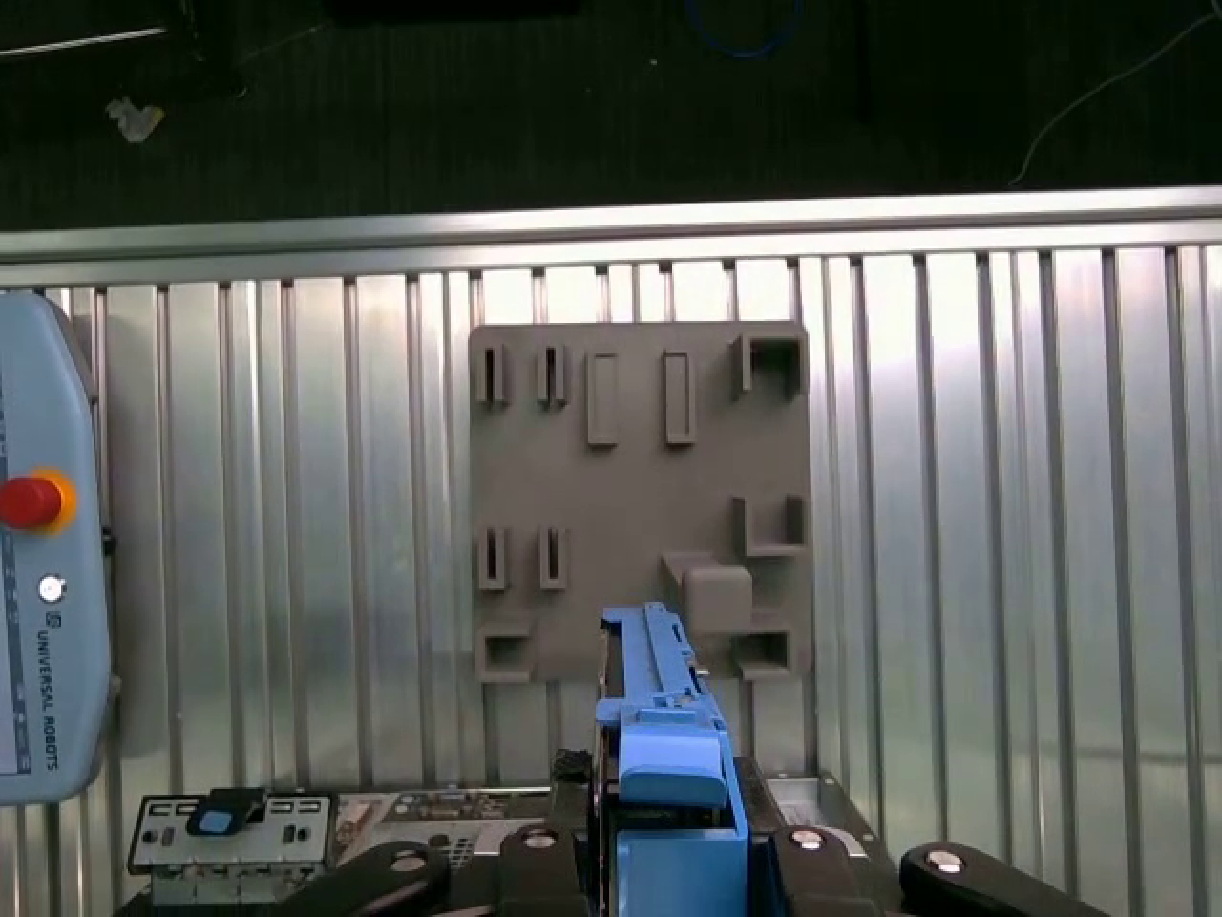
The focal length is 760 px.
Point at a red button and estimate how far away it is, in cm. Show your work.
Pixel: (31, 501)
Edges: (31, 478), (31, 528)
Size in the image = 528 - 478 = 50 px
Physical size: about 2.7 cm
Depth = focal length * physical size / size in the image = 760 * 2.7 / 50 = 41.0 cm
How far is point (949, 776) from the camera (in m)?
0.468
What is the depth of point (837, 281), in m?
0.470
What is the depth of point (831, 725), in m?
0.467
